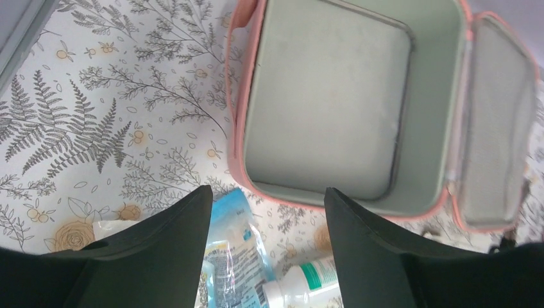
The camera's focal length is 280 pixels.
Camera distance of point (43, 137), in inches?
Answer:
10.6 inches
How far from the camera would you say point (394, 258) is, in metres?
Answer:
0.065 metres
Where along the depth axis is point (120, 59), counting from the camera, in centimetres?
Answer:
28.4 centimetres
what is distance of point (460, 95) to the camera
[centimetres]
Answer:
29.2 centimetres
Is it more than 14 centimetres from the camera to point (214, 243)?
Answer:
yes
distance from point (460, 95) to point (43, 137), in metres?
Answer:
0.431 metres
